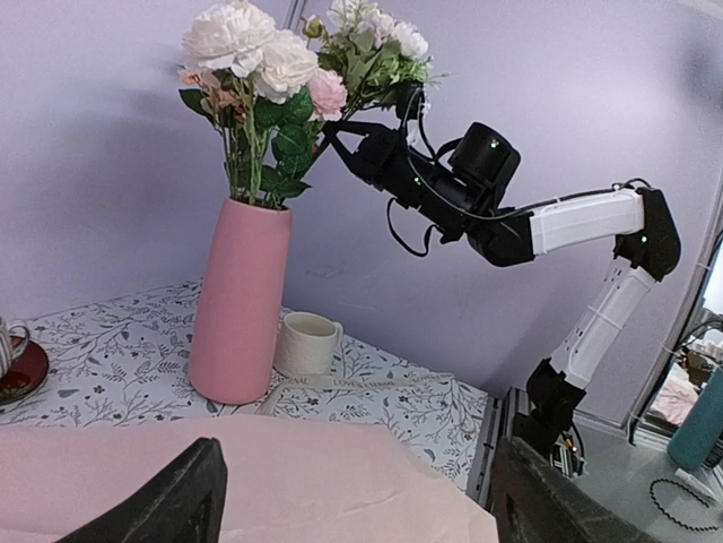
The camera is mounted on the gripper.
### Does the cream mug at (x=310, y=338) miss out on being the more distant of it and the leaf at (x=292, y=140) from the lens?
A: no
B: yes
A

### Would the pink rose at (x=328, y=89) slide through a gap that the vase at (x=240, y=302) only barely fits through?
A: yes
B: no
A

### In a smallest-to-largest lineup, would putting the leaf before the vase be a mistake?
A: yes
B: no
B

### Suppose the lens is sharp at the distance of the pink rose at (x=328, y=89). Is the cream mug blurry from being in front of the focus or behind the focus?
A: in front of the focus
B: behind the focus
B

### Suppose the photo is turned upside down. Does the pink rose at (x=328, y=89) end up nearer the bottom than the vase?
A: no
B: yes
B

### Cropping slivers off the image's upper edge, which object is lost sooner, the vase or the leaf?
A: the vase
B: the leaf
B

